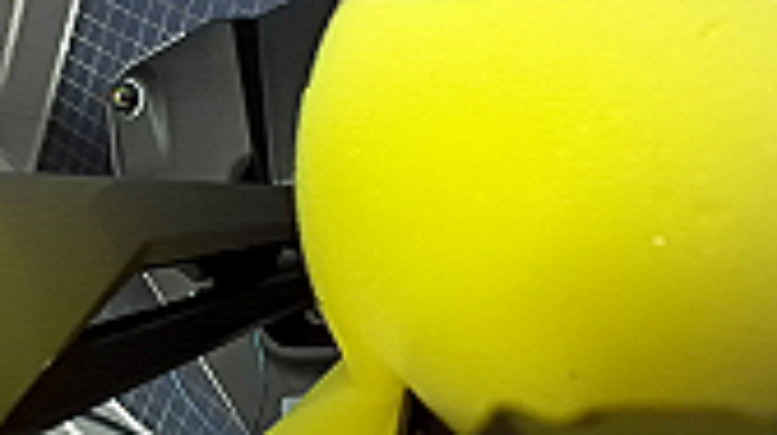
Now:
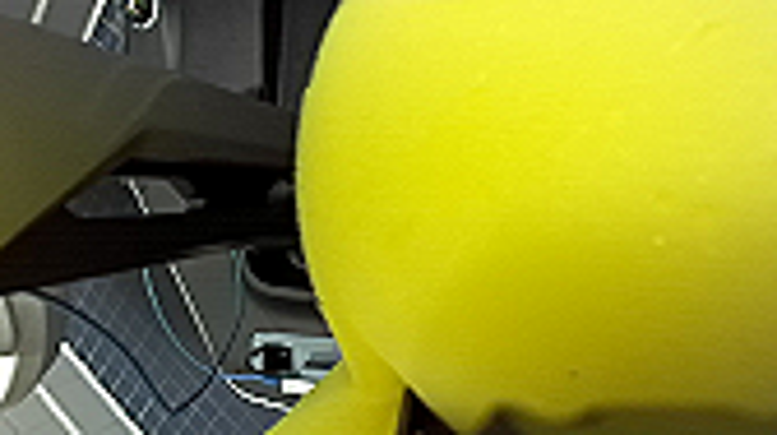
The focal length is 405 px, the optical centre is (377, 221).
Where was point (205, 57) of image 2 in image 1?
[195, 135]
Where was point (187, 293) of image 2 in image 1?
[210, 369]
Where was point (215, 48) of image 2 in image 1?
[202, 124]
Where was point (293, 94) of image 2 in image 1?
[284, 155]
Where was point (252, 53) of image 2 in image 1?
[238, 123]
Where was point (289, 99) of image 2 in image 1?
[281, 160]
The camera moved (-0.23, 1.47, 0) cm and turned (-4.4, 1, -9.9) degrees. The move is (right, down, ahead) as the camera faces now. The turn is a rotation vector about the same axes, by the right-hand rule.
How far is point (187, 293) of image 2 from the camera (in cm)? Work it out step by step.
Match in image 1: (210, 369)
Lens distortion: small
With the camera's turn undone = (210, 369) rotated by (4.4, -1, 9.9) degrees = (185, 305)
Parallax in y = 305 - 293 = 12 px
Pixels from centre = 305 - 221 = 84 px
Depth = (focal length * move down - pixels from centre * move ahead) / parallax = (405 * 1.47 - 84 * 0) / 12 = (595.35 - 0) / 12 = 595.35 / 12 = 49.6 cm
